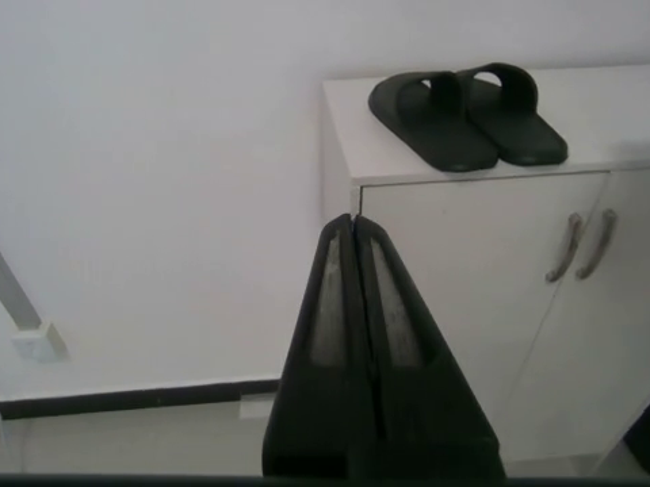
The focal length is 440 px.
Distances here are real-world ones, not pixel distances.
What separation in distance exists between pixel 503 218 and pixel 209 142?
1.129 feet

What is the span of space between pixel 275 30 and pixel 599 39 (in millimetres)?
377

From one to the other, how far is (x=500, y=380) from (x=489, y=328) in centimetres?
11.2

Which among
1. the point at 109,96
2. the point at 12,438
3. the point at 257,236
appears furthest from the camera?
the point at 12,438

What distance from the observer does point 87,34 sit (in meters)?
0.443

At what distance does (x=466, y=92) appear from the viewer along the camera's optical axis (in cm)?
37.4

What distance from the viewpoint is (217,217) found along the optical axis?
23.21 inches

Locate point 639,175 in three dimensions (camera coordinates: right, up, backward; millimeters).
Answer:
(248, 54, -350)

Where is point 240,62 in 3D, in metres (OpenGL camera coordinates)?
(-0.093, 0.196, -0.478)

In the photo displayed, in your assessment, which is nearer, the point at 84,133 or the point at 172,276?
the point at 84,133

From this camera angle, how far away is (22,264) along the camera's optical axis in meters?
0.595

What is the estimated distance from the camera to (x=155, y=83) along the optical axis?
1.569 ft

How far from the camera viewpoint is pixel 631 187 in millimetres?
357

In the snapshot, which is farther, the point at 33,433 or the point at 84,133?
the point at 33,433

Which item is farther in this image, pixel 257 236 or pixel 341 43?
pixel 257 236

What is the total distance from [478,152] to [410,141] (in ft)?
0.165

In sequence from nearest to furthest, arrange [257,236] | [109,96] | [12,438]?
[109,96], [257,236], [12,438]

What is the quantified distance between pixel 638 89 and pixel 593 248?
20.1 cm

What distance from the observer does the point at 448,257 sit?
373 mm

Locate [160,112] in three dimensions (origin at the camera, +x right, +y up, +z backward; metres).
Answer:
(-0.188, 0.149, -0.499)

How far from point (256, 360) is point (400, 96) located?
0.551 m

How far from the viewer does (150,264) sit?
62.1cm

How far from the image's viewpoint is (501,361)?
49.2 centimetres
